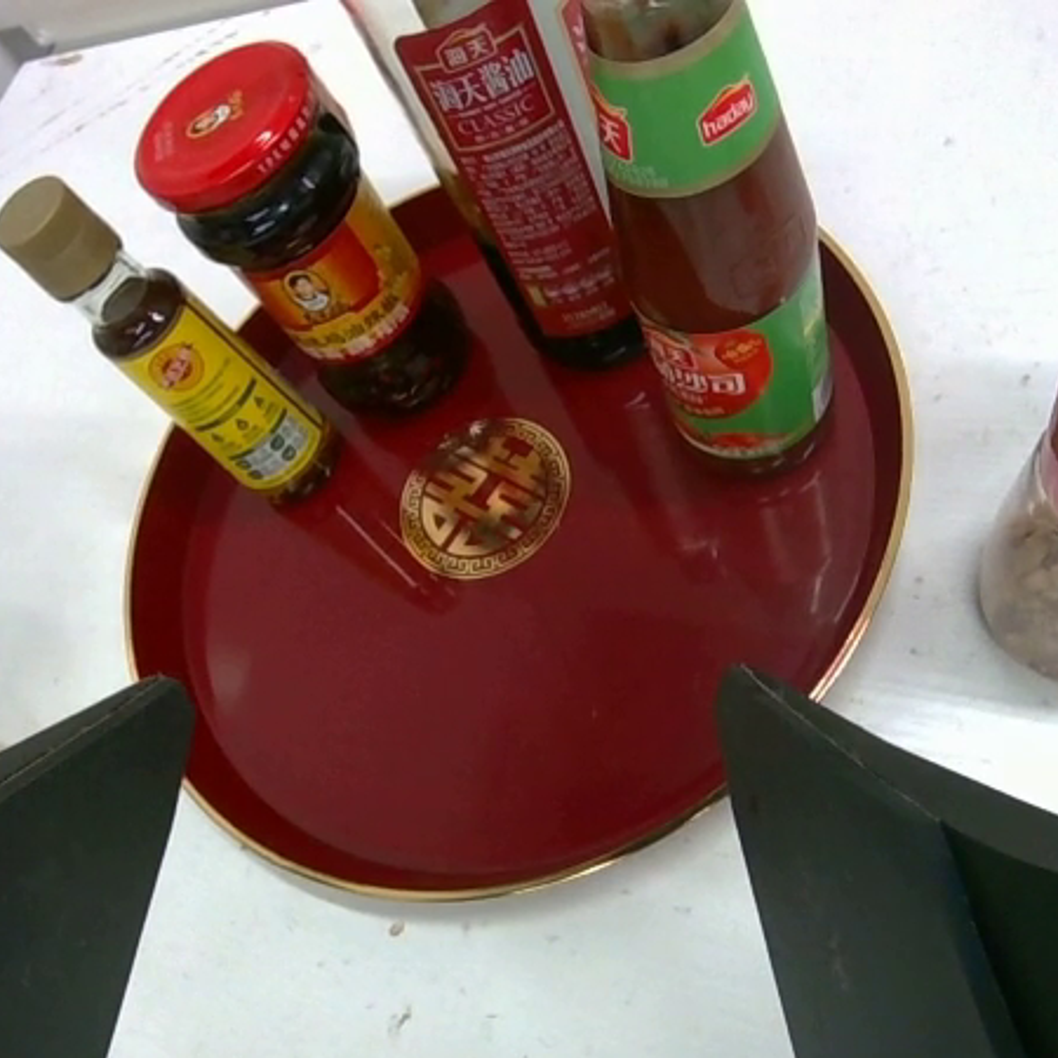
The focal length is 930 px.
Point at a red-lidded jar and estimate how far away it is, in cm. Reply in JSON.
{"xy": [245, 146], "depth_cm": 27.7}
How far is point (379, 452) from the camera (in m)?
0.386
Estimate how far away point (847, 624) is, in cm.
26.7
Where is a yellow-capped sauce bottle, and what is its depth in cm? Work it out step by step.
Position in the image: (198, 370)
Edge pixels: (12, 196), (319, 484)
Size in the image = sqrt((319 - 12)^2 + (484 - 196)^2) = 421 px
Physical size ≈ 15.1 cm
Depth = focal length * physical size / size in the image = 930 * 15.1 / 421 = 33.4 cm
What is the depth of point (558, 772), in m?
0.298
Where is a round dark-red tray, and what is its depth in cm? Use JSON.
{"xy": [417, 734], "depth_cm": 32.4}
